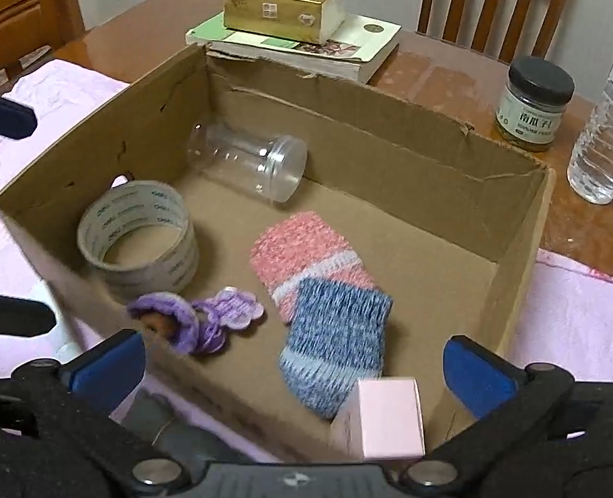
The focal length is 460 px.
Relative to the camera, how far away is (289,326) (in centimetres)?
29.6

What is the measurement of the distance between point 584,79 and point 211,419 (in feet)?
4.12

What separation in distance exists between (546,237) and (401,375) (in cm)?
19.3

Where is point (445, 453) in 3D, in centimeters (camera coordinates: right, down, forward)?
(2.1, 3.1, 6.3)

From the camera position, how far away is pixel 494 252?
0.34m

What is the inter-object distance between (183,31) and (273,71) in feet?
1.08

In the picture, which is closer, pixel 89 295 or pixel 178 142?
pixel 89 295

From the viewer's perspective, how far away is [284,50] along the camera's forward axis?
492mm

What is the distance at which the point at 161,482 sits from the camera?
0.05 meters

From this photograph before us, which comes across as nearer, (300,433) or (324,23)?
(300,433)

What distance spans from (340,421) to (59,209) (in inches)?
9.18

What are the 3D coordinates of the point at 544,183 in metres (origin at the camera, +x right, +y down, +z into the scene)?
(0.148, -0.039, 0.262)

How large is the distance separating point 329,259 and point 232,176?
0.12m

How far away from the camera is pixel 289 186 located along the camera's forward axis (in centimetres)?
37.2

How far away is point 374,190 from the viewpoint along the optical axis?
0.37m

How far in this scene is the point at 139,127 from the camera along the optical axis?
1.112ft

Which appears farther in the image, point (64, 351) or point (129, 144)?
point (129, 144)

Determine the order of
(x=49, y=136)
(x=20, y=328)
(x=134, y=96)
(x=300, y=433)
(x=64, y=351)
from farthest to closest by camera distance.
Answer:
(x=49, y=136) > (x=134, y=96) > (x=64, y=351) > (x=300, y=433) > (x=20, y=328)

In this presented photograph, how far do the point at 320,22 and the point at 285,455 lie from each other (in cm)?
44.9

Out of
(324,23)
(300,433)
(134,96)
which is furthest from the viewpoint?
(324,23)

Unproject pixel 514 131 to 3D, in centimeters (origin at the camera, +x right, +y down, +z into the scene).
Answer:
(21.5, -11.9, 43.8)

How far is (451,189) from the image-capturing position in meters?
0.33

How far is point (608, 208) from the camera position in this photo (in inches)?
15.76
